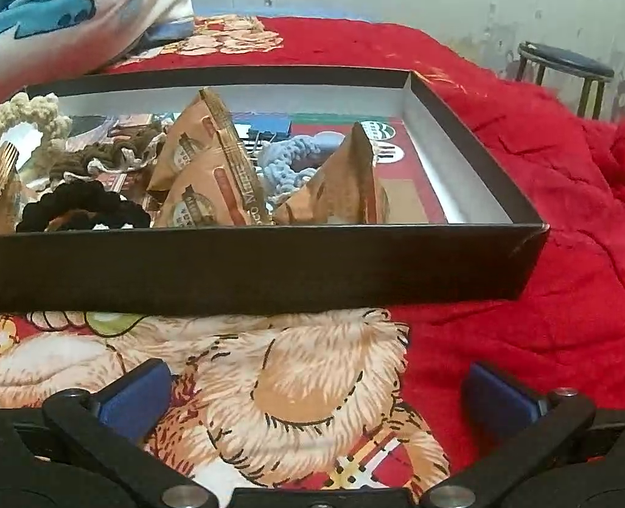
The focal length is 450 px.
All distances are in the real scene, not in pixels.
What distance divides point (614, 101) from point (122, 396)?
2.206 m

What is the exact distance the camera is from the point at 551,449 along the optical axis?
2.51 inches

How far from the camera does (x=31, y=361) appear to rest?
14.8 cm

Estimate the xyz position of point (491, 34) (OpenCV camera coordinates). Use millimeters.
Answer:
(604, -748, 1329)

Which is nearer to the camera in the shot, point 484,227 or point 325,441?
point 325,441

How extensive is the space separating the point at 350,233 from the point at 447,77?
1.208 ft

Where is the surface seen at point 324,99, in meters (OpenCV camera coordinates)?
(0.008, -0.117, 0.331)

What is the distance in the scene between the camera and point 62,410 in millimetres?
76

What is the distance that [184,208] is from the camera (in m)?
0.173

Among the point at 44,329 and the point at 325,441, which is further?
the point at 44,329

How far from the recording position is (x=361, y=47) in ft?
1.842

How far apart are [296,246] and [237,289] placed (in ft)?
0.092

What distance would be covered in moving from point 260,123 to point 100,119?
0.129 meters

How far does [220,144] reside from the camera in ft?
0.589

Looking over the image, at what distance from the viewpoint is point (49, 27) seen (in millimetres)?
362

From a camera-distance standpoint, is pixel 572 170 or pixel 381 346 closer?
pixel 381 346

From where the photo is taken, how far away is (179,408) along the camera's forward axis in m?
0.138
